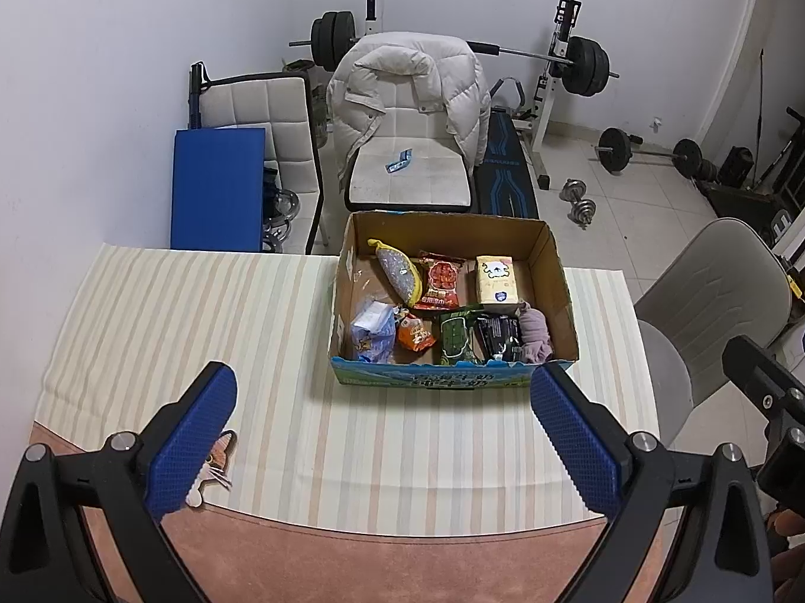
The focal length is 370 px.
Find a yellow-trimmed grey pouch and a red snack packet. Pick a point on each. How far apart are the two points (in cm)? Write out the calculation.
Yellow-trimmed grey pouch: at (400, 271), depth ≈ 57.0 cm
Red snack packet: at (441, 280), depth ≈ 56.7 cm
Offset across the image ≈ 6.7 cm
Depth offset = 57.0 - 56.7 = 0.3 cm
Distance = sqrt(offset across the image^2 + depth offset^2) = sqrt(6.7^2 + 0.3^2) = 6.7 cm
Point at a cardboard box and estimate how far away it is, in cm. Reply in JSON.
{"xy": [453, 236], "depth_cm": 59.2}
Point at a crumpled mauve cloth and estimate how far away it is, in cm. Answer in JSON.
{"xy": [536, 336], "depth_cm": 48.4}
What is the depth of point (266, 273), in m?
0.63
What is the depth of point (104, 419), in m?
0.44
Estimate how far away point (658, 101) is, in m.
1.75
